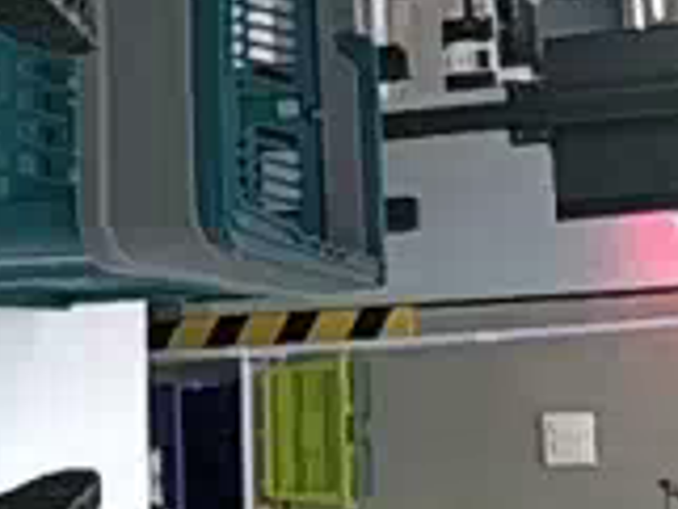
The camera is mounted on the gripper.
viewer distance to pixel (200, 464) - 2.2 metres
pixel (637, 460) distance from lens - 2.2 metres
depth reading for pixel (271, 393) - 2.1 metres
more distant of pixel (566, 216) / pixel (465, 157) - Pixel (465, 157)
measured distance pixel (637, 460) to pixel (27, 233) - 2.1 metres
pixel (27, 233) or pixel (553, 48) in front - Pixel (27, 233)
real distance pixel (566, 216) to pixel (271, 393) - 0.8 metres
